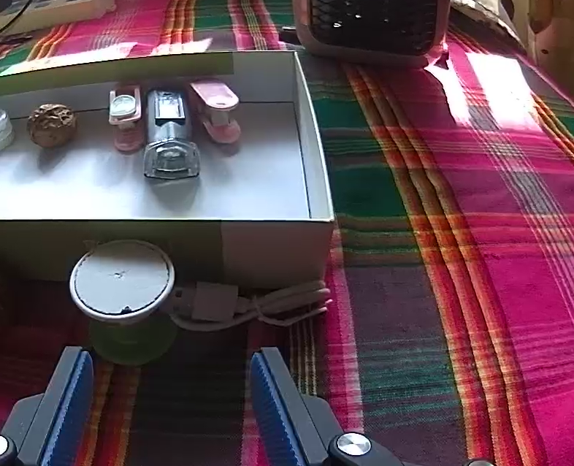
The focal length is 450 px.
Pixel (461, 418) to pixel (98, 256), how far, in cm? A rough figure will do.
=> Around 14 centimeters.
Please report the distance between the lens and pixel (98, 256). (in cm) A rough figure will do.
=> Its depth is about 14 centimeters.
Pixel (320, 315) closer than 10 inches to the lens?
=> yes
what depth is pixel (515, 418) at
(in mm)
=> 137 millimeters, roughly.
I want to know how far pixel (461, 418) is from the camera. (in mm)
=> 138 millimeters from the camera.
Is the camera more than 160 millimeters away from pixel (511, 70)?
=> yes
